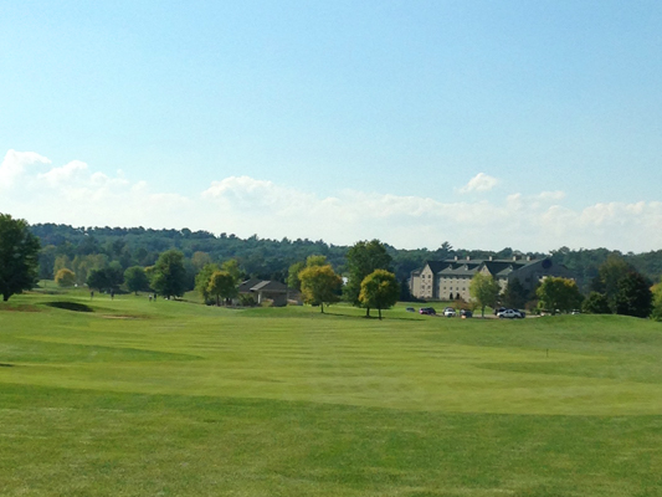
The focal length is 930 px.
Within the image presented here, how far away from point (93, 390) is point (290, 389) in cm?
708

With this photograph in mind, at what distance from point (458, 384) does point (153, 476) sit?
2407 cm

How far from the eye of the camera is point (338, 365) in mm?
47206

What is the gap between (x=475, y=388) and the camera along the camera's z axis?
3725cm

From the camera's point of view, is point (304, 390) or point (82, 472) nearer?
point (82, 472)

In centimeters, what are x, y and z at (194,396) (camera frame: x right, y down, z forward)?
(-440, 482, 3080)

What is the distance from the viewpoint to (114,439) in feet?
66.9

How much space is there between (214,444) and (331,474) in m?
4.06

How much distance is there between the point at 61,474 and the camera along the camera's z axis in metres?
15.9

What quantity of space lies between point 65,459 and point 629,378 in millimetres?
32695

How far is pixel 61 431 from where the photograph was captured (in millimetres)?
20929

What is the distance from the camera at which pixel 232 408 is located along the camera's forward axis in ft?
90.8

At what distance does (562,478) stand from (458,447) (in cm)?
415

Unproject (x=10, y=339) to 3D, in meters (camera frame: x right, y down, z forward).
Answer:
(-20.33, 5.82, 61.41)

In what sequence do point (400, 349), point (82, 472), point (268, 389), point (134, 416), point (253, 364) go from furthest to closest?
1. point (400, 349)
2. point (253, 364)
3. point (268, 389)
4. point (134, 416)
5. point (82, 472)

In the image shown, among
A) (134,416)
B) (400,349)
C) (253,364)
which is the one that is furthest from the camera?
(400,349)

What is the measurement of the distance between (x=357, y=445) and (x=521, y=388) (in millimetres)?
18092

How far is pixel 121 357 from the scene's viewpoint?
5027 cm

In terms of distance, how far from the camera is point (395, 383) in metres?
38.5

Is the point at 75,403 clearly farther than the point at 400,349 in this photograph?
No

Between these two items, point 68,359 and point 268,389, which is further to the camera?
point 68,359

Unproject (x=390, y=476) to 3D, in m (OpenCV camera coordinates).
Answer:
(1.11, 4.18, 17.12)

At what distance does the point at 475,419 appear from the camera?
90.2ft
